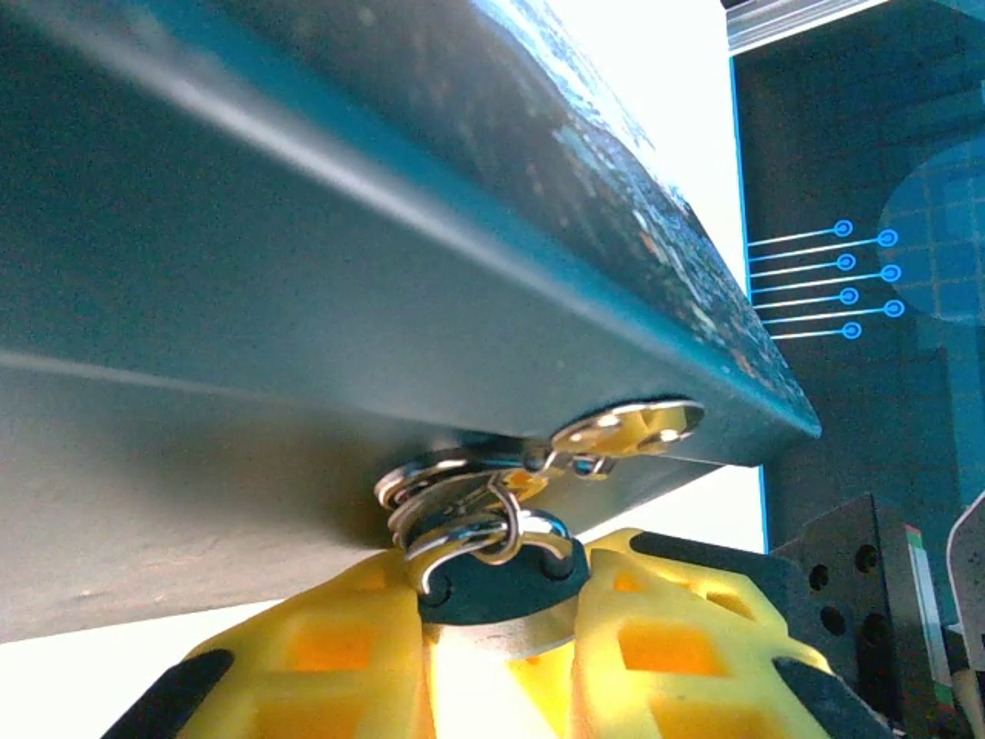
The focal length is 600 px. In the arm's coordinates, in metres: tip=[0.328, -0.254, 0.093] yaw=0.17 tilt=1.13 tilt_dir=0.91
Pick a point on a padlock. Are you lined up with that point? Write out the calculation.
Padlock: pixel (490, 571)
Where the gripper would land, going straight down: (205, 551)
Error right in the picture ≈ -0.011 m (as if seen from straight overhead; perspective puts the point's pixel right of the landing spot)
Error up in the picture ≈ 0.005 m (as if seen from straight overhead; perspective puts the point's pixel below the landing spot)
Picture right, in the arm's axes = (cos(yaw), sin(yaw)) = (cos(0.17), sin(0.17)) = (0.986, 0.169)
Picture up, in the arm's axes = (-sin(yaw), cos(yaw)) = (-0.169, 0.986)
Move = error right * picture right + error up * picture up = -0.011 * (0.986, 0.169) + 0.005 * (-0.169, 0.986) = (-0.012, 0.003) m
New position = tip + move = (0.328, -0.254) + (-0.012, 0.003) = (0.316, -0.251) m
Length of the move = sqrt((-0.012)^2 + 0.003^2) = 0.012 m
Lined up (within 0.02 m)? 0.012 < 0.02, so yes
